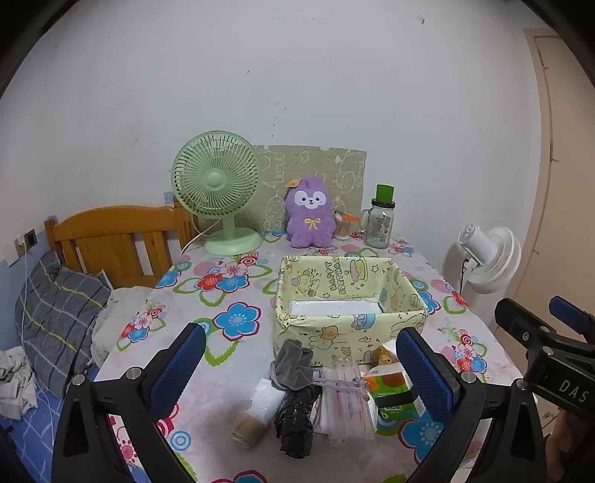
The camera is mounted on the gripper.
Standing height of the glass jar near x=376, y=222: 13.4 cm
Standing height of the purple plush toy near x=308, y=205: 16.4 cm
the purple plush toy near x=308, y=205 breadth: 11.7 cm
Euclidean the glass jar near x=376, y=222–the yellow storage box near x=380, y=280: 29.3 cm
